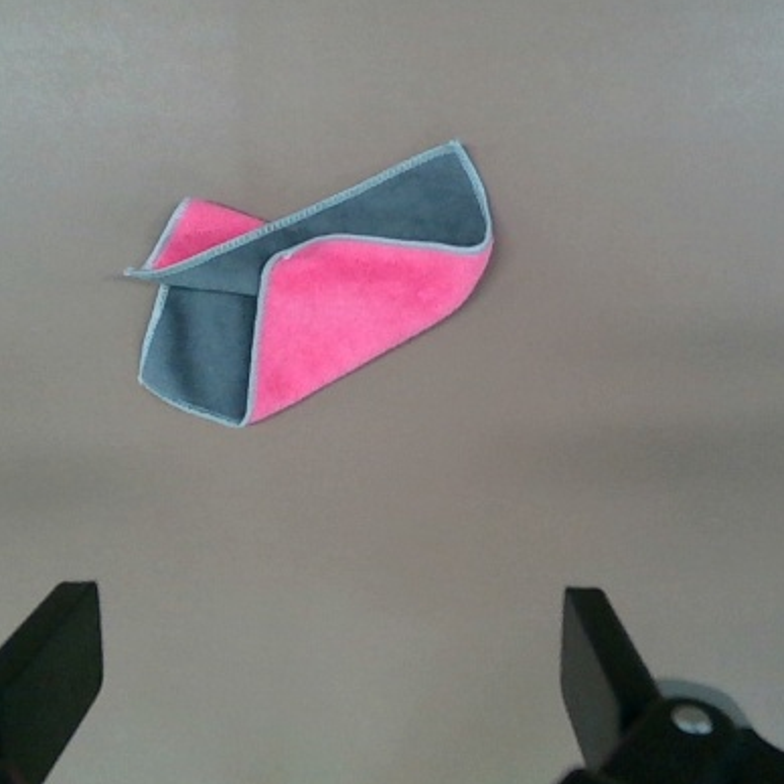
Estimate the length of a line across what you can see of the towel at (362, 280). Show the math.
Actual size ≈ 23.8 cm
Opposite edges: (149, 326), (488, 254)
Apparent size = √((488 - 149)² + (326 - 254)²) = 347 px
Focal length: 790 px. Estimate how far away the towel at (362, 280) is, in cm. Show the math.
Distance from the camera = focal length · actual size / apparent size = 790 · 23.8 / 347 = 54.2 cm
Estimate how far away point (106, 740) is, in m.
0.611
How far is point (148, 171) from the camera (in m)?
0.527
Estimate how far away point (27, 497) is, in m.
0.572
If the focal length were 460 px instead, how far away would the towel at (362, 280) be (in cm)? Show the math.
Distance from the camera = focal length · actual size / apparent size = 460 · 23.8 / 347 = 31.6 cm
